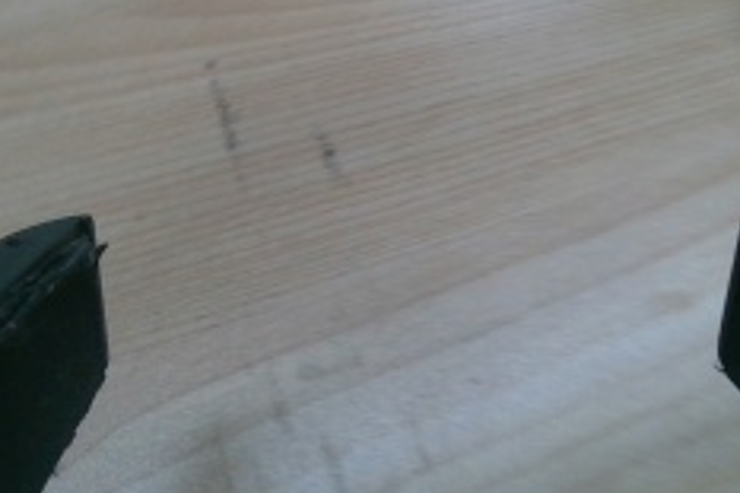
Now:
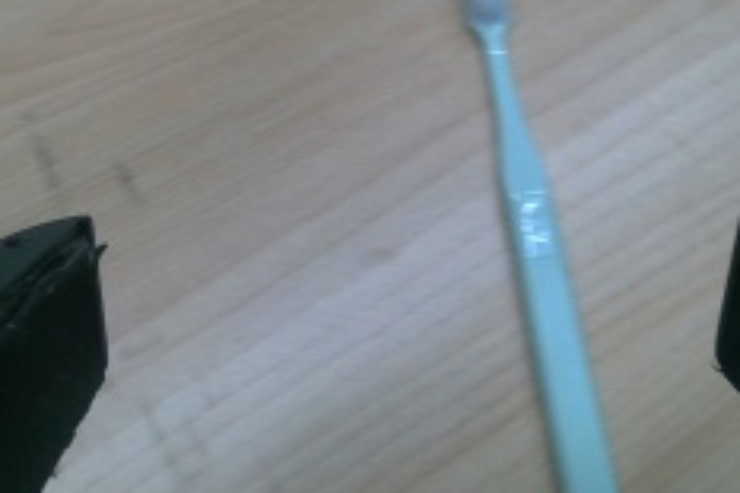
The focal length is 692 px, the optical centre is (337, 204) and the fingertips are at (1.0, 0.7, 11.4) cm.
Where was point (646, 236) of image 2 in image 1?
out of view
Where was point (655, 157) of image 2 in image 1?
out of view
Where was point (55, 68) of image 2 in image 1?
[251, 20]
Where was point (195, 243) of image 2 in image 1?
[415, 244]
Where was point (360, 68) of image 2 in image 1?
[635, 79]
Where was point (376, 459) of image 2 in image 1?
out of view
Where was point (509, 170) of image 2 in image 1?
out of view
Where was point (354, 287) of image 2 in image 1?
[638, 339]
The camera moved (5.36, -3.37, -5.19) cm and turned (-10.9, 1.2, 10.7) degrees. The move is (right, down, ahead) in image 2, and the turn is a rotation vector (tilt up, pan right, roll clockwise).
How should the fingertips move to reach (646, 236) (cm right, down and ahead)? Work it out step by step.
Match in image 1: out of view, so can't triangulate
Depth: about 18.8 cm
Right of the camera = (x - centre x) * depth / focal length = (646 - 337) * 18.8 / 692 = 8.4 cm
Down from the camera = (y - centre y) * depth / focal length = (236 - 204) * 18.8 / 692 = 0.9 cm
Offset = (right, down, depth) - fingertips = (8.4, 0.9, 18.8) - (1.0, 0.7, 11.4) = (7.4, 0.2, 7.4) cm
Is that point where the fingertips would close? no
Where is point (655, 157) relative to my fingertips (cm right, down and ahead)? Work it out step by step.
Match in image 1: out of view, so can't triangulate
Depth: about 19.5 cm
Right of the camera = (x - centre x) * depth / focal length = (655 - 337) * 19.5 / 692 = 9.0 cm
Down from the camera = (y - centre y) * depth / focal length = (157 - 204) * 19.5 / 692 = -1.3 cm
Offset = (right, down, depth) - fingertips = (9.0, -1.3, 19.5) - (1.0, 0.7, 11.4) = (8.0, -2.0, 8.1) cm
Is that point where the fingertips would close? no
